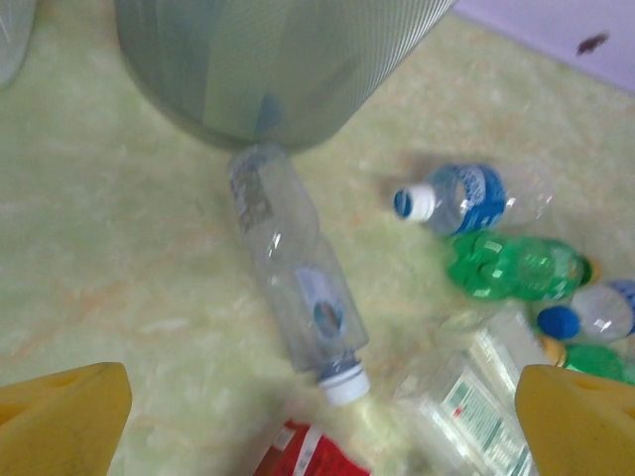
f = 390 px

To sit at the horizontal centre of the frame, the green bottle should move left.
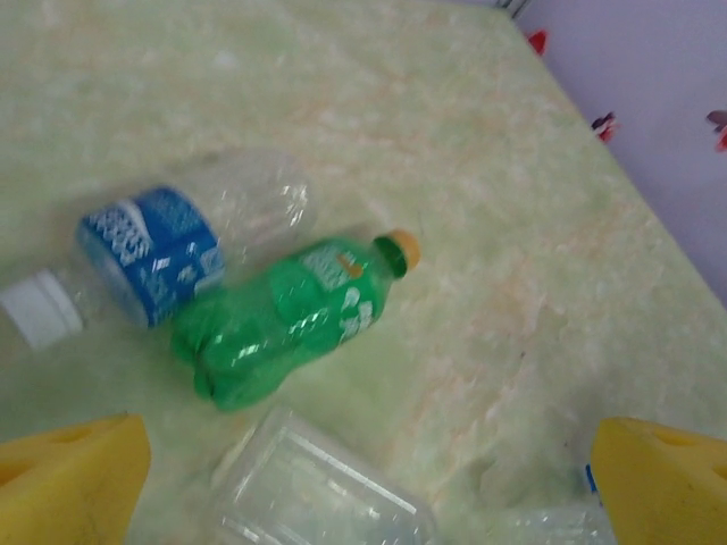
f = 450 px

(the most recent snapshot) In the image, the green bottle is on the left.
